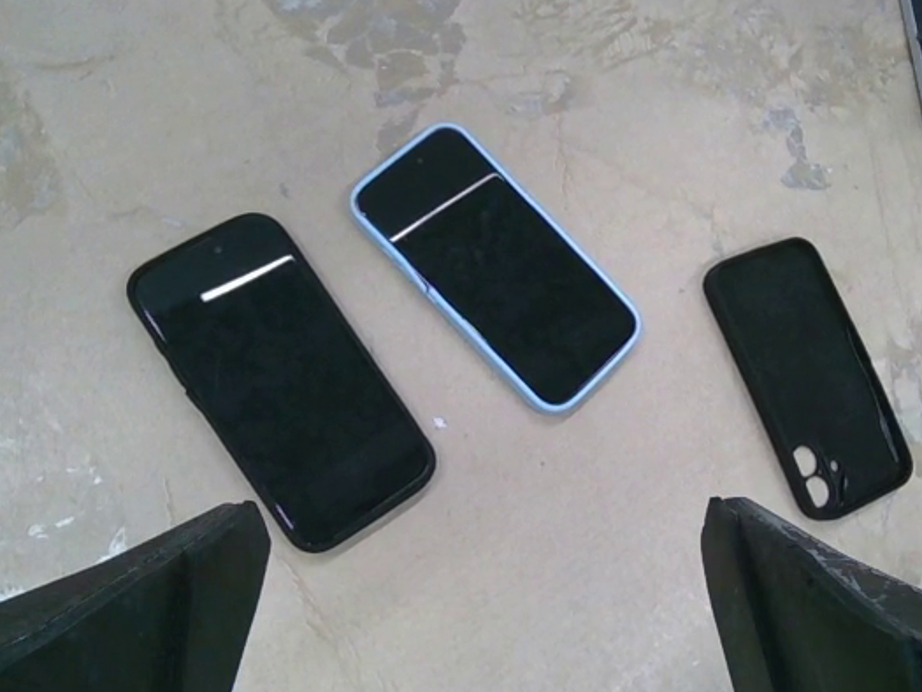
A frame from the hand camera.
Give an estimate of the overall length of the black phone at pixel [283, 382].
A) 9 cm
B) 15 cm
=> B) 15 cm
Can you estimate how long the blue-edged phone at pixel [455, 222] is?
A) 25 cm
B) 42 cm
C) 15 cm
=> C) 15 cm
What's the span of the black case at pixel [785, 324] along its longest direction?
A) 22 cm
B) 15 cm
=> B) 15 cm
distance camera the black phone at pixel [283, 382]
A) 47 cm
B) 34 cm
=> B) 34 cm
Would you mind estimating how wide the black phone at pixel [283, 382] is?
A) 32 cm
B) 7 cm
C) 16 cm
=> B) 7 cm
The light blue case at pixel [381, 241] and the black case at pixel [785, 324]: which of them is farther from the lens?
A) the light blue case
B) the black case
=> B) the black case
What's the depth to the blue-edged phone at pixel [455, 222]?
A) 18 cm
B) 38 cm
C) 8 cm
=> B) 38 cm
